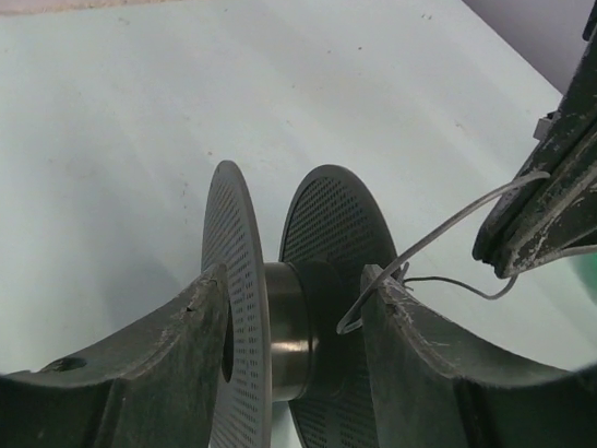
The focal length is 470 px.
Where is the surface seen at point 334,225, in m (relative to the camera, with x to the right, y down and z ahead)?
(0.020, 0.001, 0.266)

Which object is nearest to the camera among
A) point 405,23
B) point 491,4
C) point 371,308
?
point 371,308

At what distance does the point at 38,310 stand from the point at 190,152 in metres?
0.202

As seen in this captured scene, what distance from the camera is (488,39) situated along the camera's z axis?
30.23 inches

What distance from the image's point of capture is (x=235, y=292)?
0.216 m

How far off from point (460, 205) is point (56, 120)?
0.431 metres

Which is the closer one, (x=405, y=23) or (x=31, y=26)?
(x=31, y=26)

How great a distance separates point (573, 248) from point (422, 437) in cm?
10.4

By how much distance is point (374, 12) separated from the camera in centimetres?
71.7

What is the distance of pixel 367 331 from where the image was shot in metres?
0.132

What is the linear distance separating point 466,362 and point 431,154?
52.1 cm

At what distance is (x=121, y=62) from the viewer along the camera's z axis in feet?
1.678

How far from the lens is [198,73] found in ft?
1.758

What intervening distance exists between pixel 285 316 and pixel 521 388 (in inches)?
8.08

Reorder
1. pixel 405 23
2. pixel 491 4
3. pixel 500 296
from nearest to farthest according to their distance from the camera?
1. pixel 500 296
2. pixel 405 23
3. pixel 491 4

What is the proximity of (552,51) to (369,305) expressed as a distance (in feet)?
2.726

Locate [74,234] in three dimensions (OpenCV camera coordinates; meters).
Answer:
(-0.186, 0.009, 0.389)

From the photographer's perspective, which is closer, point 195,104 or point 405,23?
point 195,104

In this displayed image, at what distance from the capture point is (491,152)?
0.603 metres

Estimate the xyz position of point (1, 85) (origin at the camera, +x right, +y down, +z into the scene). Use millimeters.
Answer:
(-289, -134, 451)

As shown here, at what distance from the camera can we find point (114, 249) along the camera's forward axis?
0.391m

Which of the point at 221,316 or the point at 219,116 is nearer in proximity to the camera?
the point at 221,316

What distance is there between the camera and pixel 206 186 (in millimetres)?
451
